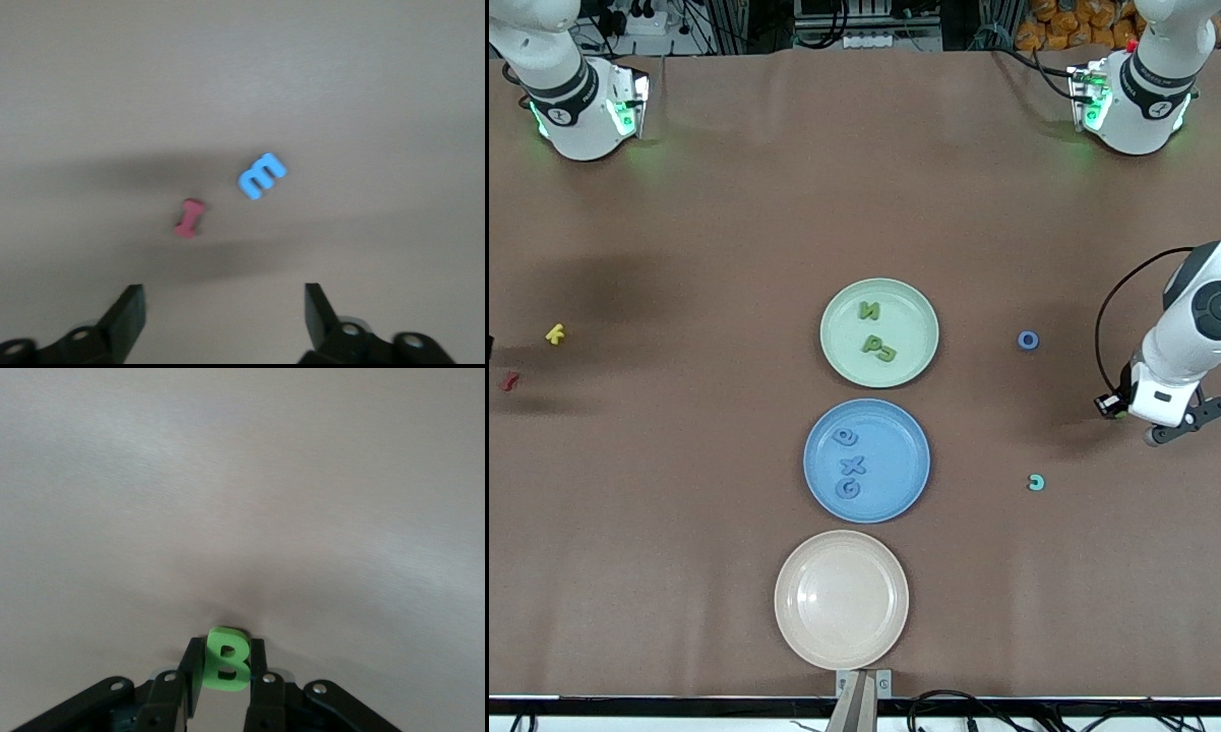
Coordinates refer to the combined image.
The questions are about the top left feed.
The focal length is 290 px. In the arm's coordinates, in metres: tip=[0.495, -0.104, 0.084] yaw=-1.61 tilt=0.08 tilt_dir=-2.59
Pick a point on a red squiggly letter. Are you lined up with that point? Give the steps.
Red squiggly letter: pixel (189, 218)
Spot straight below the gripper: (225, 232)
Error right in the picture ≈ -0.030 m
Error up in the picture ≈ 0.016 m
Picture right, in the arm's axes = (cos(yaw), sin(yaw)) = (cos(-1.61), sin(-1.61)) = (-0.039, -0.999)
Picture up, in the arm's axes = (-sin(yaw), cos(yaw)) = (0.999, -0.039)
Move = error right * picture right + error up * picture up = -0.030 * (-0.039, -0.999) + 0.016 * (0.999, -0.039) = (0.017, 0.029) m
New position = tip + move = (0.495, -0.104) + (0.017, 0.029) = (0.512, -0.075) m
Length of the move = sqrt(0.017^2 + 0.029^2) = 0.034 m
Lined up (within 0.02 m)? 0.034 >= 0.02, so no
